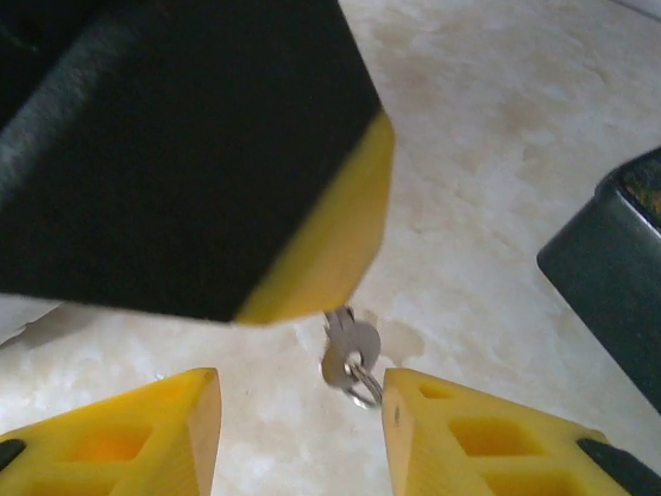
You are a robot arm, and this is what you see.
[request] Please say whether the key @ (350, 351) lies to the right of the robot's hand.
[reply] yes
[request] how far forward along the gripper's pointing direction is the key @ (350, 351) relative to the finger tips
Tell me briefly.
[reply] 1.0 cm.
